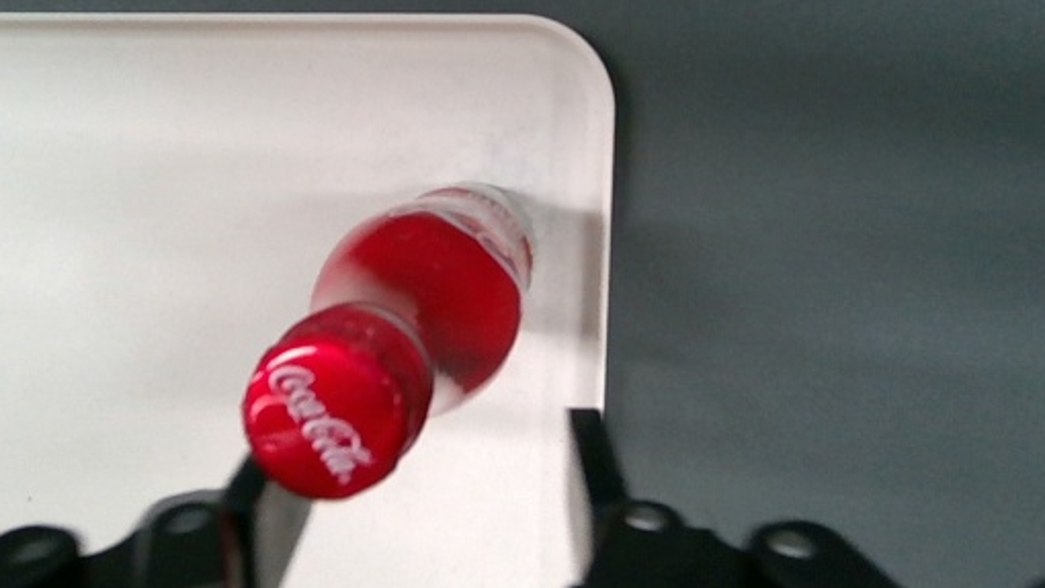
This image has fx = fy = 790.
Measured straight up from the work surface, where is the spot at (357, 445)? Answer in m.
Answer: approx. 0.182 metres
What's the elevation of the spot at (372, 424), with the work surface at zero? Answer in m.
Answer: approx. 0.182 metres
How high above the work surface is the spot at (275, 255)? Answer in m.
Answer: approx. 0.000 metres
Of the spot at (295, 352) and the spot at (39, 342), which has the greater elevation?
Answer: the spot at (295, 352)
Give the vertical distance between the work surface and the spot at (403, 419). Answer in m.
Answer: approx. 0.180 metres
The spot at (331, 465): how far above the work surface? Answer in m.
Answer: approx. 0.182 metres
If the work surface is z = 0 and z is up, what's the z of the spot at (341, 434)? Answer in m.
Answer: approx. 0.183 metres
